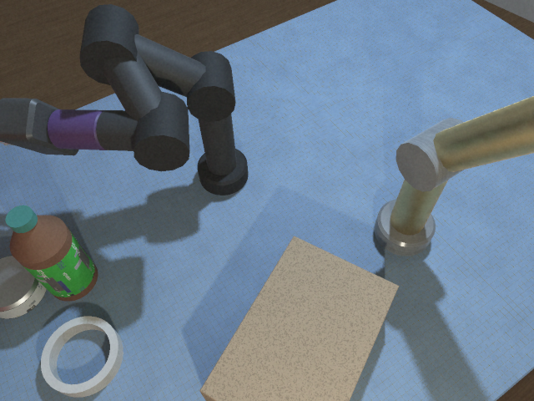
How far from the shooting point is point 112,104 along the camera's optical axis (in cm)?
86.4

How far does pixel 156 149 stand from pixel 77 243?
0.645 feet

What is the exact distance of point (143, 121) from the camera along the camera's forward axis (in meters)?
0.501

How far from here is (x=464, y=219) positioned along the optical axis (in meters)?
0.709

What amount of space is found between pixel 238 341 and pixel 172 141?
237mm

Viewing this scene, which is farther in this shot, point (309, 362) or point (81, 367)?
point (81, 367)

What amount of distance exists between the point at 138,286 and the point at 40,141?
0.794ft

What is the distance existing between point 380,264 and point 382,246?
0.095ft

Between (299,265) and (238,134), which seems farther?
(238,134)

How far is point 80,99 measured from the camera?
1986mm

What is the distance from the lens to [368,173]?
76.2cm

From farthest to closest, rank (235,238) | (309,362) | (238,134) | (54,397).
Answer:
(238,134)
(235,238)
(54,397)
(309,362)

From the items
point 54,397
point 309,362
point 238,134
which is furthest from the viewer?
point 238,134

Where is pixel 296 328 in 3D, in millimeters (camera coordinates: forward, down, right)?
(531, 149, 34)

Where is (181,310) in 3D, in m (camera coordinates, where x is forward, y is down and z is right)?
(0.635, 0.152, -0.119)

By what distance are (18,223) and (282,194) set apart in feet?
1.250

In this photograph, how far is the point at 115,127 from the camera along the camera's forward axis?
51.5 cm

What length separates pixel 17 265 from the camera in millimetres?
639

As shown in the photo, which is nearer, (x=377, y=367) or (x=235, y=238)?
(x=377, y=367)

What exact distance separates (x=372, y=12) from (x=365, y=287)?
69.8 centimetres

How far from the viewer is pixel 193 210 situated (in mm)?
726

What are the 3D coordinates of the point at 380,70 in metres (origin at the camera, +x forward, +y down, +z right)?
(0.904, -0.257, 0.224)

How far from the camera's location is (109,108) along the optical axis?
2.815ft
